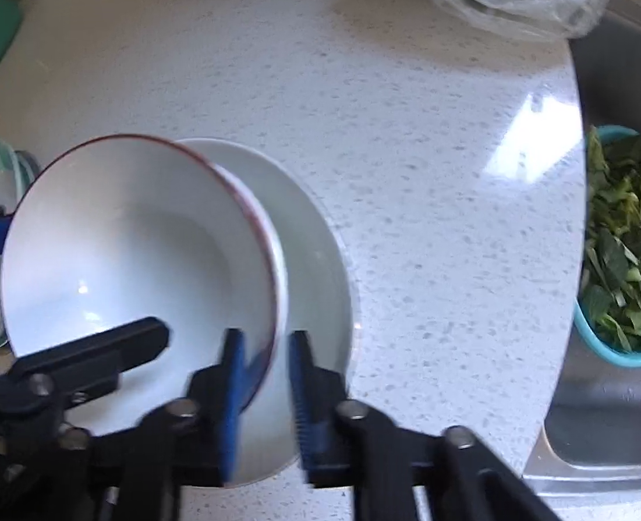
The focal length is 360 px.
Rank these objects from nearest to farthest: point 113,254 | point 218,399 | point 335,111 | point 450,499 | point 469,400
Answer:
point 450,499 → point 218,399 → point 113,254 → point 469,400 → point 335,111

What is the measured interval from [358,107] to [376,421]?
168mm

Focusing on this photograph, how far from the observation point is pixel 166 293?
13.1 centimetres

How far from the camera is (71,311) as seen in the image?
0.115m

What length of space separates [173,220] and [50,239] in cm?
5.1

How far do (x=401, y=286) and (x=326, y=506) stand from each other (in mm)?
132

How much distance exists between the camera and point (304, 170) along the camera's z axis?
19.2cm

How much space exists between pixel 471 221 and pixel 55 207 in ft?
0.630

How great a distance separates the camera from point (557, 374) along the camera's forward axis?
15.9 cm

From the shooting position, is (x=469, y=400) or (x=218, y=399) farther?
(x=469, y=400)

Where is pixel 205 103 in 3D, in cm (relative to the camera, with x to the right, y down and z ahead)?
(-7.3, -10.3, 20.9)

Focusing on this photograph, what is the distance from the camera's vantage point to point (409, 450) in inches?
2.70

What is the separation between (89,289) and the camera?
121 mm

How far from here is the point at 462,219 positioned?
0.175 metres

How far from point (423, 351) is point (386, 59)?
16.7cm

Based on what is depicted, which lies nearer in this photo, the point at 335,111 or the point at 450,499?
the point at 450,499

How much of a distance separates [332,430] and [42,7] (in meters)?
0.589

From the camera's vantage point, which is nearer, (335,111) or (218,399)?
(218,399)

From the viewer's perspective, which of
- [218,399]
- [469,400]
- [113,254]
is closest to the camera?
[218,399]

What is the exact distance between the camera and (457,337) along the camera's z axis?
170 mm

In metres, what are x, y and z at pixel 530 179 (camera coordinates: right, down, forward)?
(0.118, -0.042, 0.169)

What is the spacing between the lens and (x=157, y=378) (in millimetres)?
126

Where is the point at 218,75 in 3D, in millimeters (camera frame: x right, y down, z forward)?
(-65, -125, 210)
